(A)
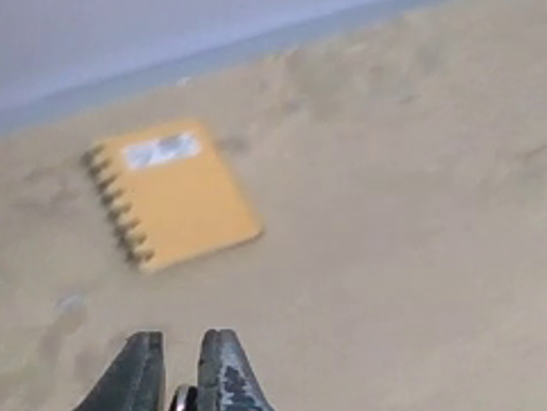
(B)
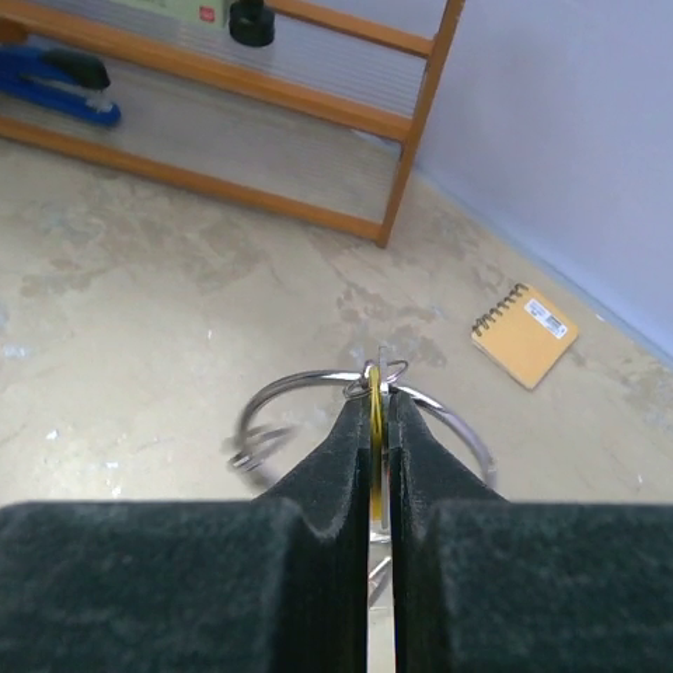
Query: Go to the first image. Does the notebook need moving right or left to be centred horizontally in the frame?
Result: right
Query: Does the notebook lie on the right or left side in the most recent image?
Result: right
